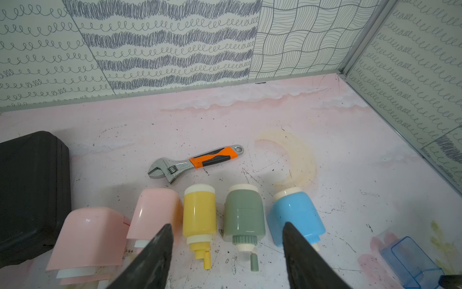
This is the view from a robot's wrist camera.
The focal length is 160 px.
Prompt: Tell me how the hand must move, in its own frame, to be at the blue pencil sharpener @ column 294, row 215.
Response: right: 9.3 cm, down: 10.1 cm, forward: 9.4 cm

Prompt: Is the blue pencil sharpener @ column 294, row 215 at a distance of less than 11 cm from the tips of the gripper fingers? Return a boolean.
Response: false

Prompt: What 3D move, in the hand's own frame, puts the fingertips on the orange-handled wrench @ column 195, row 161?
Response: left: 6.9 cm, down: 10.2 cm, forward: 22.0 cm

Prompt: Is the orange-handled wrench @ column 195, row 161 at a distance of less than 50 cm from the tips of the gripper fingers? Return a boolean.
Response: true

